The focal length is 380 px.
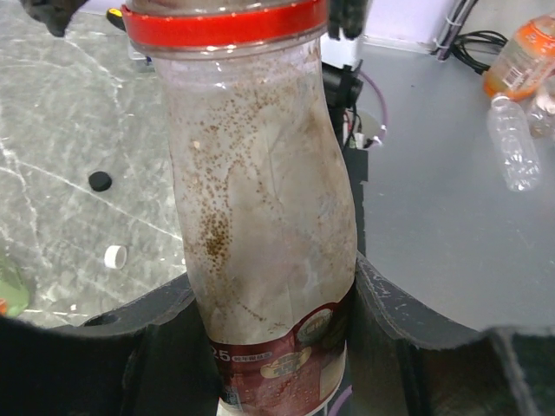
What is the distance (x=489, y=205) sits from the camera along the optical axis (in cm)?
59.7

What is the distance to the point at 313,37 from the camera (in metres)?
0.07

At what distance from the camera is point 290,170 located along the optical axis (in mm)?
81

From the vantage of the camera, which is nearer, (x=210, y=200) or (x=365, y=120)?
(x=210, y=200)

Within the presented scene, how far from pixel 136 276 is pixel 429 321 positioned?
0.49 metres

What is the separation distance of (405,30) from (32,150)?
75.0cm

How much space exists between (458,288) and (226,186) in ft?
1.74

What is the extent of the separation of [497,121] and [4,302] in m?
0.79

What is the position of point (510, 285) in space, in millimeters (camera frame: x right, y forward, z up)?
(346, 527, -115)

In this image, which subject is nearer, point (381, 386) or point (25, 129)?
point (381, 386)

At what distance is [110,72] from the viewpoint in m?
0.70

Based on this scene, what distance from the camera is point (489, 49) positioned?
81.9 centimetres

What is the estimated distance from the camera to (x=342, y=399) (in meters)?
0.43

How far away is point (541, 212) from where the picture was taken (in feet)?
1.96

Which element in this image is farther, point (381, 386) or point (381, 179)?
point (381, 179)

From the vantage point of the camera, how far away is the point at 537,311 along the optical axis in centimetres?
50.9

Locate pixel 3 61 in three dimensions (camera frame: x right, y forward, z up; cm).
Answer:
(-48.5, 69.8, 25.9)

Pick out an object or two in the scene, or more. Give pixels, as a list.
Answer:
- clear bottle (260, 199)
